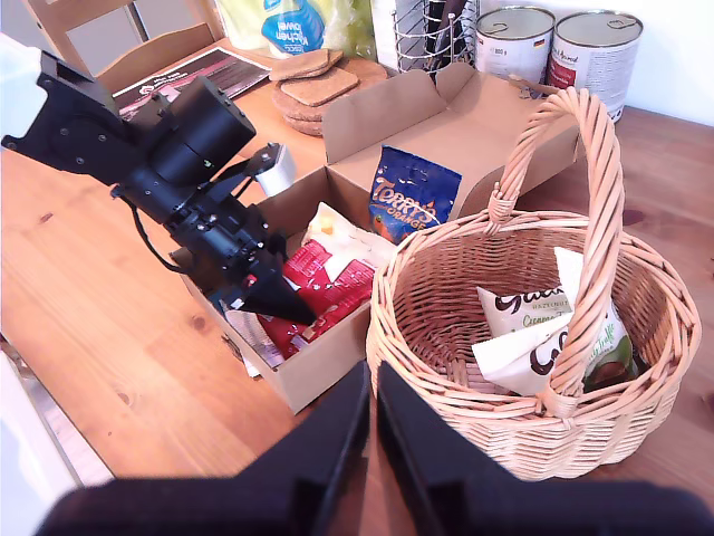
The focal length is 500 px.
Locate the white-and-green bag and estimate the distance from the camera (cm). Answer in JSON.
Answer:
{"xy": [526, 335], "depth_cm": 31.2}

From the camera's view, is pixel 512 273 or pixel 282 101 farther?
pixel 282 101

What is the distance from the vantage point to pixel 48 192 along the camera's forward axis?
730 millimetres

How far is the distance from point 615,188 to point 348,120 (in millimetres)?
413

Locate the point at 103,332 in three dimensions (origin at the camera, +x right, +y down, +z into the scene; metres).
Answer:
(-0.273, 0.064, 0.530)

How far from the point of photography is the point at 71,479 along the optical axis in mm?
416

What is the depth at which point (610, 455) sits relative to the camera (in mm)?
341

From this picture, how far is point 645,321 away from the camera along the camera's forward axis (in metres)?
0.365

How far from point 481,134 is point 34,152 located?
46.3 cm

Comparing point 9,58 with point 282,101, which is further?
point 282,101

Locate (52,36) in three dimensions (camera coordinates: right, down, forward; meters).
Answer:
(-0.638, -0.480, 1.034)

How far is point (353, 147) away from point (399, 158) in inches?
5.30

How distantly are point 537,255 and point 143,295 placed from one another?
41.6 centimetres

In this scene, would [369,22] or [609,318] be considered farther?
[369,22]

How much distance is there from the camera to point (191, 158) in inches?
14.83

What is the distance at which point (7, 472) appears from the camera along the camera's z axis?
423 mm

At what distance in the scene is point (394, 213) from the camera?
1.598 ft

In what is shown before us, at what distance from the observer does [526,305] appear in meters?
0.381
